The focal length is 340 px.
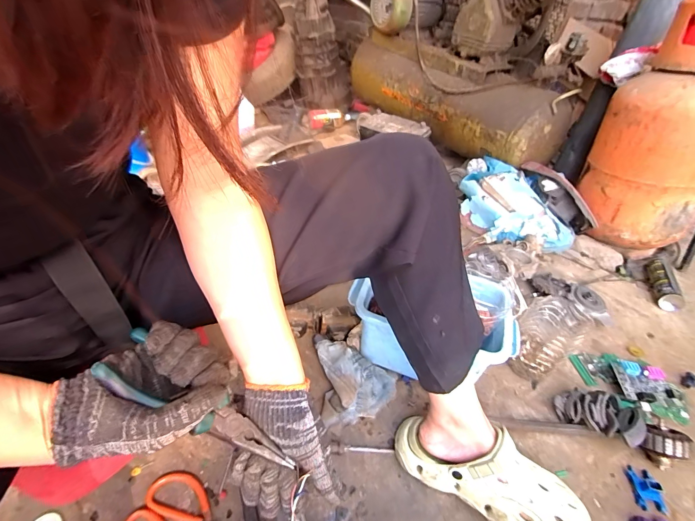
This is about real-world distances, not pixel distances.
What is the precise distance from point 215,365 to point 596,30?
1733 mm

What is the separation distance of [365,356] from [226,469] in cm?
29.5

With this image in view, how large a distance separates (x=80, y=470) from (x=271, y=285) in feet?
1.10

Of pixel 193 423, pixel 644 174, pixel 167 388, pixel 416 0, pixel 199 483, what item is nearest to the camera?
pixel 193 423

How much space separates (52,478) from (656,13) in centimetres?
166.1

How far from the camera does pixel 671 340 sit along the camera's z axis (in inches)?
31.14

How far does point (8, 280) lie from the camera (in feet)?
0.84

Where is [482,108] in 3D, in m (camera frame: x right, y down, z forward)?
(0.475, -0.535, 1.184)

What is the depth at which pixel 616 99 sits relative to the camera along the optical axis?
973mm

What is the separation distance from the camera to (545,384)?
66.6cm

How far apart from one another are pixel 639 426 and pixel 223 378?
2.220 ft

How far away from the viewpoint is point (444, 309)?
0.42 metres

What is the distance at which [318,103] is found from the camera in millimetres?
1758

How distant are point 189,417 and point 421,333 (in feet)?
0.90

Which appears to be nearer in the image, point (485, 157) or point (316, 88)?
point (485, 157)

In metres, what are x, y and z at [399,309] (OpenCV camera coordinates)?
(0.065, 0.062, 0.422)

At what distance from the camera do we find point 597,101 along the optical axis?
1163 millimetres

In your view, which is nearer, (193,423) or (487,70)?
(193,423)

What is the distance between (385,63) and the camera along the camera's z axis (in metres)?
1.40

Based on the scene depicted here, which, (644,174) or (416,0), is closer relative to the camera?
(644,174)

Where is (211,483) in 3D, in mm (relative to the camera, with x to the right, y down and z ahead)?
(-203, 335, 502)

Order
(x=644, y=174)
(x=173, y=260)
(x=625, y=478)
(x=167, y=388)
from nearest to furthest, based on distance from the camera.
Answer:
(x=167, y=388) → (x=173, y=260) → (x=625, y=478) → (x=644, y=174)

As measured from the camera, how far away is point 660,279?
91.8 cm
